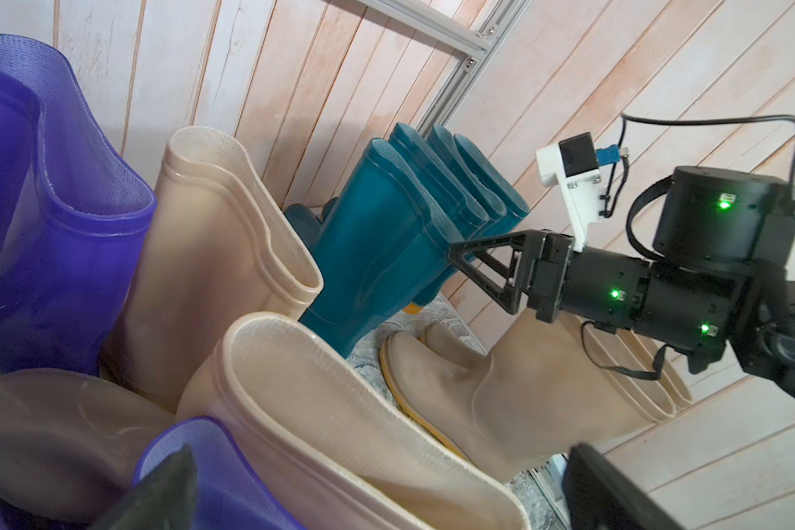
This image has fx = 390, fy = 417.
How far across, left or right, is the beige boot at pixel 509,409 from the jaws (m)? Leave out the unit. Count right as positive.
0.156
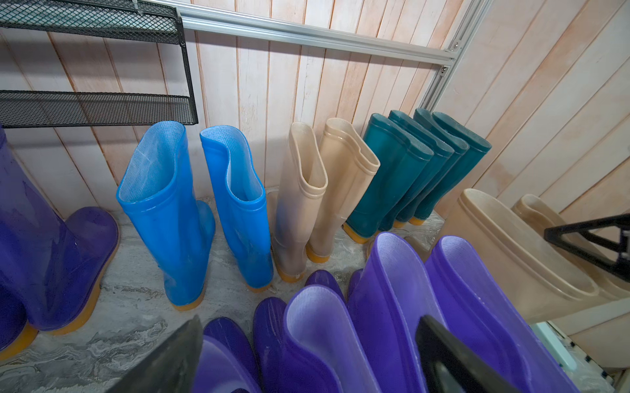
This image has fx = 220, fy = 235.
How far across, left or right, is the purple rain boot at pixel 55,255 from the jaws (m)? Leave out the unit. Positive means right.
-0.360
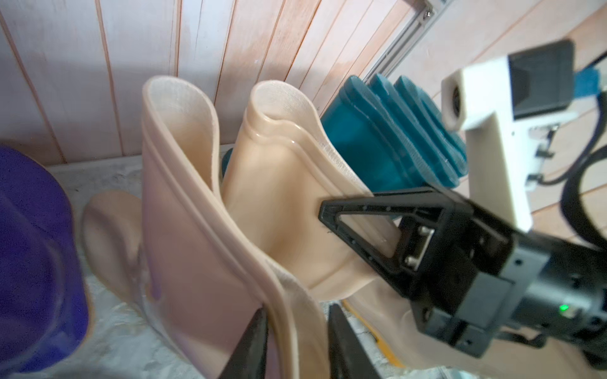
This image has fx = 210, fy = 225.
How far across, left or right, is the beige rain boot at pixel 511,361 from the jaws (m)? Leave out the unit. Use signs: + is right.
0.253
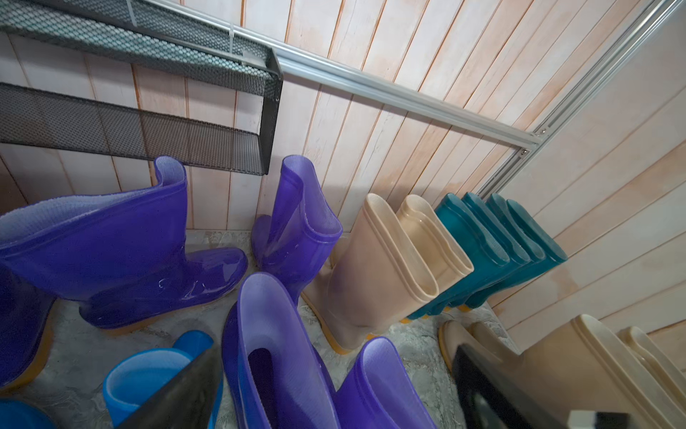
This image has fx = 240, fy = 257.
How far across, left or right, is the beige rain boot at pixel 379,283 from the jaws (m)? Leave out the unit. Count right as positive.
0.060
